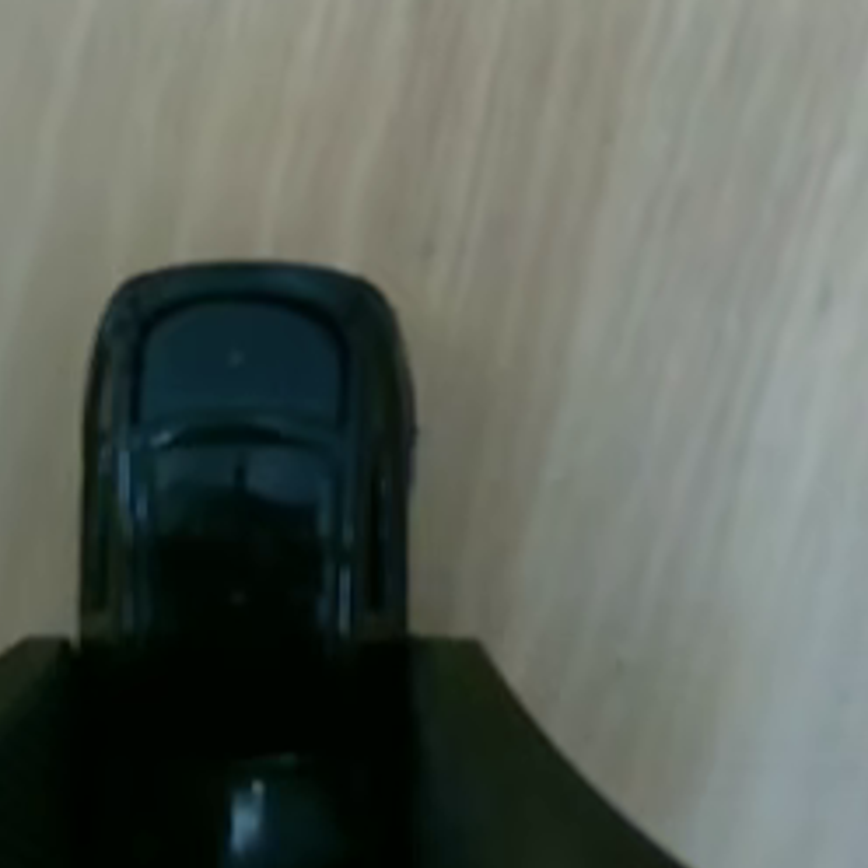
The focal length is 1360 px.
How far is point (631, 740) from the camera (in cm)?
13.2
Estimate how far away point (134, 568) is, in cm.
10.7
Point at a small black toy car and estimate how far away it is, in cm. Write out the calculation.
Pixel: (246, 435)
Edge pixels: (87, 666), (398, 670)
Size in pixels = √((398 - 87)² + (670 - 666)²) = 311 px
True size ≈ 2.5 cm
Depth = focal length · true size / size in pixels = 1360 · 2.5 / 311 = 10.9 cm
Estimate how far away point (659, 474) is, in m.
0.135
